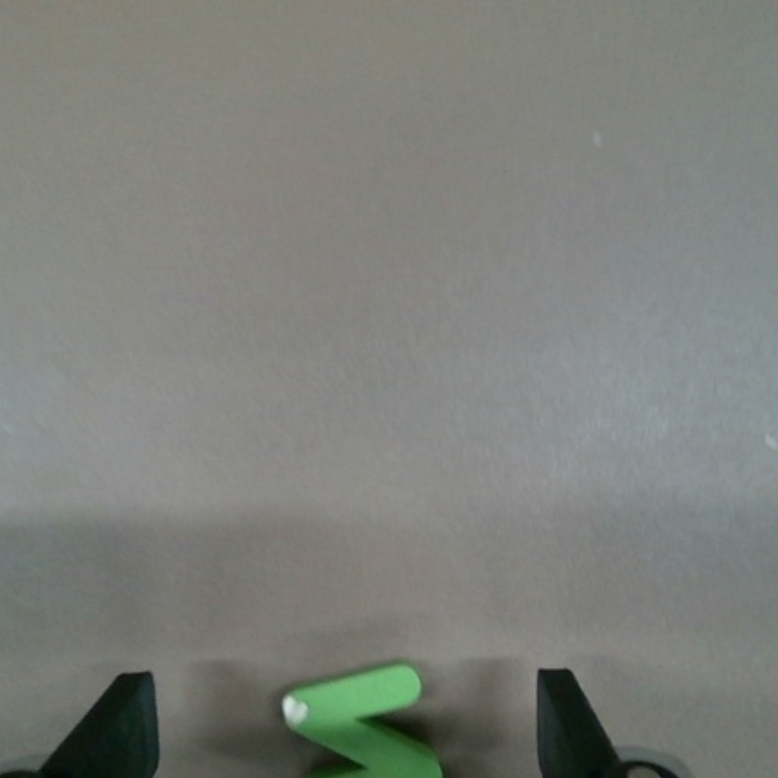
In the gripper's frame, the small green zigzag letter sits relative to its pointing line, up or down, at 0.9 cm down.
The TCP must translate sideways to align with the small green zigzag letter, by 0.4 cm right.
